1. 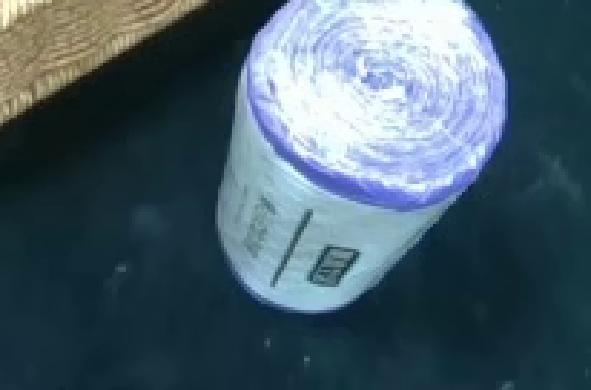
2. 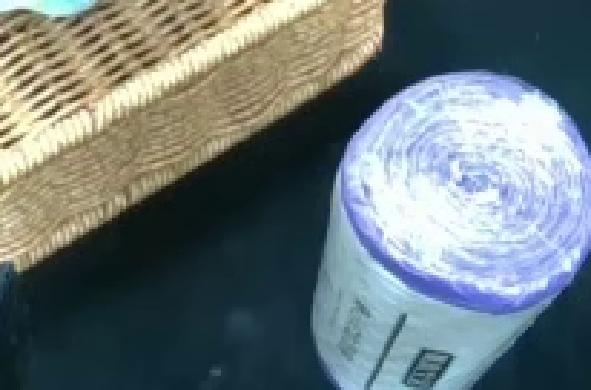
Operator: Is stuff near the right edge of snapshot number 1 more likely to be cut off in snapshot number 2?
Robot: yes
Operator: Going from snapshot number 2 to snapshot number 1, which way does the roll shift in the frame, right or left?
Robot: left
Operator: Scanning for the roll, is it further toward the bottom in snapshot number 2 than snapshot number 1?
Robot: yes
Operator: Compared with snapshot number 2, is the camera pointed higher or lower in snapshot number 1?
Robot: lower
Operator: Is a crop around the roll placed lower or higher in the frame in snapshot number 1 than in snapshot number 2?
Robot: higher
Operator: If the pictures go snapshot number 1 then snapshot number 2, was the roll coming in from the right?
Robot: no
